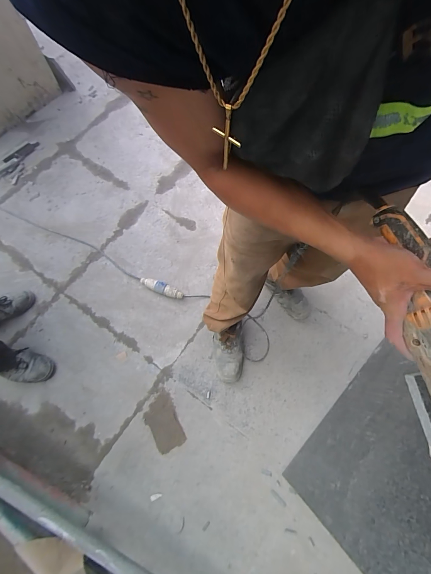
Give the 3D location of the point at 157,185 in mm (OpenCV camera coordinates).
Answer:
(-291, -512, 1364)

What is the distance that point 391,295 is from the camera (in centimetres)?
30.7

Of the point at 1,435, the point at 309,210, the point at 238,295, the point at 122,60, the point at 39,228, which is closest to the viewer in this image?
the point at 122,60

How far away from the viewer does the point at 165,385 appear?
106.1cm

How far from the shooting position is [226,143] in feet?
0.786

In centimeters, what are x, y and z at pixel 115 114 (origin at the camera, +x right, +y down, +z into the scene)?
(-54.5, -93.7, 147.3)

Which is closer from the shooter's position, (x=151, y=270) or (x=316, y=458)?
(x=316, y=458)

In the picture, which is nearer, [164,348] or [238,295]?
[238,295]

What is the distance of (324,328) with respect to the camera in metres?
1.133

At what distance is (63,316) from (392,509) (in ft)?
4.024

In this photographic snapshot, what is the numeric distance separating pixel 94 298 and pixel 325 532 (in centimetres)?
119.9

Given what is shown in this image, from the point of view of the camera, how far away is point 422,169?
0.436 meters

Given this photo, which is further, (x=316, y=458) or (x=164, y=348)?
(x=164, y=348)

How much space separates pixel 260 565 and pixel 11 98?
2.149m

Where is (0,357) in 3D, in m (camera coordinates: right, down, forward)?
(-0.805, 0.263, 1.017)

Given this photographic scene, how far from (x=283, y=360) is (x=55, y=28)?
3.582ft

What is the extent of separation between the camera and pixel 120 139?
1.419m

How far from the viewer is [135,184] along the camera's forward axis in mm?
1357

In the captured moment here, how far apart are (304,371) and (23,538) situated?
103.4 centimetres

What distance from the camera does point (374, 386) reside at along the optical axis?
91.9 cm

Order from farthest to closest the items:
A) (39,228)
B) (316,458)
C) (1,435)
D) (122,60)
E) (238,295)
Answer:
(39,228) > (1,435) > (316,458) > (238,295) > (122,60)

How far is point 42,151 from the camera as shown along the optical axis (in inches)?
53.77

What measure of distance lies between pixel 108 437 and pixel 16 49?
1742mm
